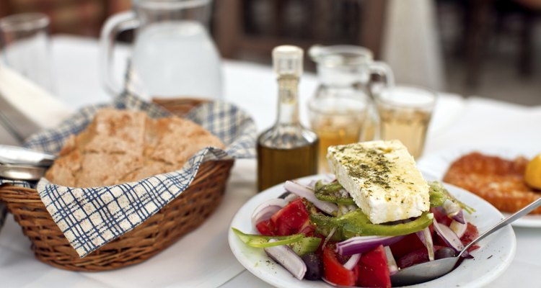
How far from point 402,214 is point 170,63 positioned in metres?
0.61

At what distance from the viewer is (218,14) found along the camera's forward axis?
78.7 inches

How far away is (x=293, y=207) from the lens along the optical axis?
0.67 m

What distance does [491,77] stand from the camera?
3.47m

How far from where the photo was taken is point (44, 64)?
1.26 m

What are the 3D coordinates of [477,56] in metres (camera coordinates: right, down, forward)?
(1.22, -0.52, 3.29)

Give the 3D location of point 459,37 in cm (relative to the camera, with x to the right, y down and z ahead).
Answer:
(137, -78, 404)

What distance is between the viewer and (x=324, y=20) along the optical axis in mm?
2143

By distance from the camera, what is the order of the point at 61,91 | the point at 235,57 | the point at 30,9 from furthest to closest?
the point at 30,9
the point at 235,57
the point at 61,91

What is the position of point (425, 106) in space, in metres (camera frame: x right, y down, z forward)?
(0.27, -0.06, 0.96)

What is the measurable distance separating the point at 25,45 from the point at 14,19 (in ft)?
0.22

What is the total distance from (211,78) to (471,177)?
1.69ft

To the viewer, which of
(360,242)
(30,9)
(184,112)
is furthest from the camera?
(30,9)

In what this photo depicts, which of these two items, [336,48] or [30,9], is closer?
[336,48]

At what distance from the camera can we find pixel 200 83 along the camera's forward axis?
1.08 m

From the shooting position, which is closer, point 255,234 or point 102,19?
point 255,234

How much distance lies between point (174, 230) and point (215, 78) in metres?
0.43

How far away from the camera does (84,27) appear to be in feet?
10.6

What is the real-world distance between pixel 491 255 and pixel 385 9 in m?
1.20

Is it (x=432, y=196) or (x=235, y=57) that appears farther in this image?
(x=235, y=57)

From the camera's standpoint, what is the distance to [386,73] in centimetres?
103

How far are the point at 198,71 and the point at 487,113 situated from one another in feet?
2.13

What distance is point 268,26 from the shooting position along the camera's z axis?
13.4 feet
